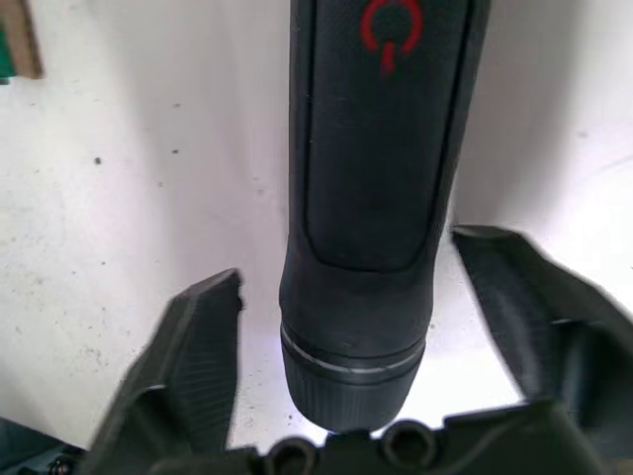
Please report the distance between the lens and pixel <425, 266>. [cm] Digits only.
8.9

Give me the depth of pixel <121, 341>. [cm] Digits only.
16.0

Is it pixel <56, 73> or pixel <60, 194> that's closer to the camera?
pixel <56, 73>

